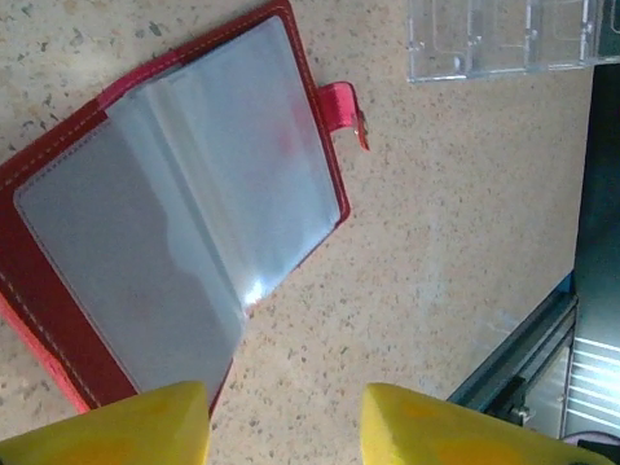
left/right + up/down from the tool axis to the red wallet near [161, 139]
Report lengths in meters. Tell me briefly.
0.039 metres left and 0.024 metres up.
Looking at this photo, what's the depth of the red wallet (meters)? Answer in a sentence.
I'd estimate 0.157 metres.
